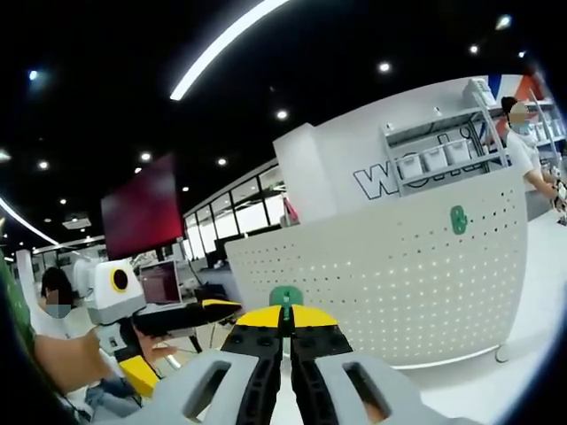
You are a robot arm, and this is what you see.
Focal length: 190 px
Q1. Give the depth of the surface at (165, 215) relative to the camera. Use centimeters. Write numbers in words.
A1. fifty-nine centimetres

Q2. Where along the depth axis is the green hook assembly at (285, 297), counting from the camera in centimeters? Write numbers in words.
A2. thirteen centimetres

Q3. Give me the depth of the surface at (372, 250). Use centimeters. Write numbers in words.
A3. twenty-nine centimetres

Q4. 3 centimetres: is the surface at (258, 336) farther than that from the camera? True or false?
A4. true

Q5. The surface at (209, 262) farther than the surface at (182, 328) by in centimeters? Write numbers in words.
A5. two hundred sixty-three centimetres

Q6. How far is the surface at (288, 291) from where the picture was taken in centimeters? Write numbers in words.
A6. fourteen centimetres

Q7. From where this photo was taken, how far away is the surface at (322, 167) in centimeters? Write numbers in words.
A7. two hundred sixty centimetres

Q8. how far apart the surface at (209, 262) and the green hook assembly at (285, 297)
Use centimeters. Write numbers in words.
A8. three hundred one centimetres

